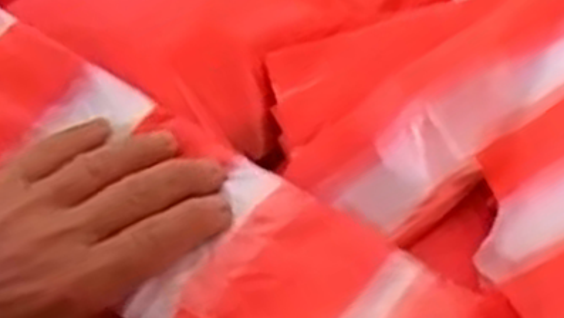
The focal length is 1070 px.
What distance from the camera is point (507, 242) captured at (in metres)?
0.433

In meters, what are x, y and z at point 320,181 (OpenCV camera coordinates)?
(0.017, 0.010, 0.483)

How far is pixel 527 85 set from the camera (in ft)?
1.565

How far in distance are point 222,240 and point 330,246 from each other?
0.045 m

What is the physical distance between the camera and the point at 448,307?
434 millimetres

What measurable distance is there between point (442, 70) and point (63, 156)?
0.172 m

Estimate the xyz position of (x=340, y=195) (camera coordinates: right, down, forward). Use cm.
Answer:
(2.6, 1.6, 47.9)

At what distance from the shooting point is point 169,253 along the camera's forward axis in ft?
1.418

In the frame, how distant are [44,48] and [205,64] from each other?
0.074 metres

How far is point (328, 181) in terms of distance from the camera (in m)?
0.482

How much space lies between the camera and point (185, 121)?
0.485 m

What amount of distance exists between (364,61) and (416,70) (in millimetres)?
33

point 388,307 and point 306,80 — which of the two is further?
point 306,80

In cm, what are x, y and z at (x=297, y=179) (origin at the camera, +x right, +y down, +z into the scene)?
(0.7, 0.9, 48.7)

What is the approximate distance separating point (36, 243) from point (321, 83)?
0.166 m

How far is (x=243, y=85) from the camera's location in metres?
0.509

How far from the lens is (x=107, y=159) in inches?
17.75

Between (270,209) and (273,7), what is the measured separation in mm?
124

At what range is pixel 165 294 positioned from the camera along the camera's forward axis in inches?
16.86

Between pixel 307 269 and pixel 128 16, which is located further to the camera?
pixel 128 16

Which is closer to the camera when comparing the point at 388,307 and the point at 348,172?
the point at 388,307
